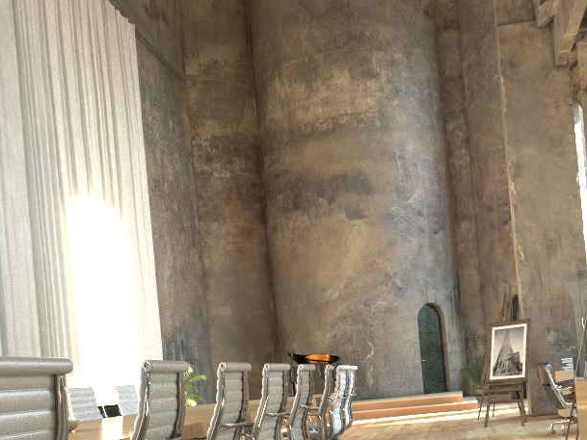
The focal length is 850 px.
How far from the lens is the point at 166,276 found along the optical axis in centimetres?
1916

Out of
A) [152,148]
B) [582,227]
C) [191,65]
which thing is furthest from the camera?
[191,65]

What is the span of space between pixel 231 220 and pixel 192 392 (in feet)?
16.4

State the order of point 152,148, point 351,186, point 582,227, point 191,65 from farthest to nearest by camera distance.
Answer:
point 191,65
point 351,186
point 152,148
point 582,227

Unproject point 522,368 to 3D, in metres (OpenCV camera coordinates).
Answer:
(3.31, 2.11, 11.96)

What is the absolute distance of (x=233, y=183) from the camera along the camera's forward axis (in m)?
22.9

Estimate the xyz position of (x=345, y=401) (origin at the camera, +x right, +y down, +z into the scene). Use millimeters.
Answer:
(486, 1695, 7812)

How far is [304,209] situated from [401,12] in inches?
216

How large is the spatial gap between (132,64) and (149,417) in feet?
54.7

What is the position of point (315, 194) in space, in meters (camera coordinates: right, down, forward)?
(0.56, -0.62, 21.67)

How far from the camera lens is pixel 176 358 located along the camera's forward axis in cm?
1902

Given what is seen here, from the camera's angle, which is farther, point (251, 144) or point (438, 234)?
point (251, 144)

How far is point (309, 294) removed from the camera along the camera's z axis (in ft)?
70.4

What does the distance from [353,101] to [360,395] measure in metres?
7.24

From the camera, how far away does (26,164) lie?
13.3m

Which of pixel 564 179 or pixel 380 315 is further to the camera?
pixel 380 315

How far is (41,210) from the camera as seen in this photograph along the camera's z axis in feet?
44.0

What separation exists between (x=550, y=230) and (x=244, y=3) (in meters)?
13.4

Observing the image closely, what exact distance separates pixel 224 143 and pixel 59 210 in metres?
9.39

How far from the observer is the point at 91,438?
322 centimetres

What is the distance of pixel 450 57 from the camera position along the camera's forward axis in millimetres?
23480

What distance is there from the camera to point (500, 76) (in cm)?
1470

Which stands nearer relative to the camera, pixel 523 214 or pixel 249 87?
pixel 523 214
